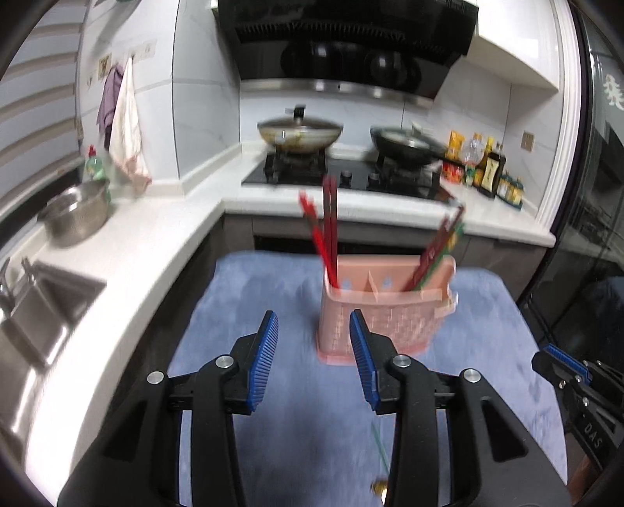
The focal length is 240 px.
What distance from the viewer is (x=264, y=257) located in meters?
0.519

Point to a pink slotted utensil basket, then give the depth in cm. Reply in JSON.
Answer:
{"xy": [382, 312], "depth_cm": 26.0}

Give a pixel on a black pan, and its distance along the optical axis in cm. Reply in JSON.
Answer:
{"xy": [406, 142], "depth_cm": 72.3}

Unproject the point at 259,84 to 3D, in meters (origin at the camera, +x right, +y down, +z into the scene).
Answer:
(-0.240, -0.759, 0.863)

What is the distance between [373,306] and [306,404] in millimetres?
163

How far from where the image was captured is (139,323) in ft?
0.981

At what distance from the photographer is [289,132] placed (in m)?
0.697

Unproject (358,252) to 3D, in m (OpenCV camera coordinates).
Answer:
(0.142, -0.001, 0.742)

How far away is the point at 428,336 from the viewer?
316 mm

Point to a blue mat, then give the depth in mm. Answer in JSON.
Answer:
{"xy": [488, 351], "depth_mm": 330}

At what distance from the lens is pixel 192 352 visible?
0.319 metres

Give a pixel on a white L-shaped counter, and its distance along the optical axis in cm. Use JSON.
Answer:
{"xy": [156, 242], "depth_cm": 44.4}

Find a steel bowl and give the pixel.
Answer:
[76, 215]

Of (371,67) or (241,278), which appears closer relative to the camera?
(241,278)

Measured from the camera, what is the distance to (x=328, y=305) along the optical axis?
263 millimetres

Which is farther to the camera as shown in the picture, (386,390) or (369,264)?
(369,264)

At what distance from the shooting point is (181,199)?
0.625 m

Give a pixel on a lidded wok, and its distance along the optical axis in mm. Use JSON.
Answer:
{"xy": [298, 135], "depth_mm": 696}

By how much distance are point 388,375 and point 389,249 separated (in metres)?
0.690

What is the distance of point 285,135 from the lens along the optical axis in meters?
0.666

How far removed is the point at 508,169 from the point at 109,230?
5.765 feet

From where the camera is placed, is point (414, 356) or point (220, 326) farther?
point (220, 326)

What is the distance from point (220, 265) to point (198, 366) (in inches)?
9.83
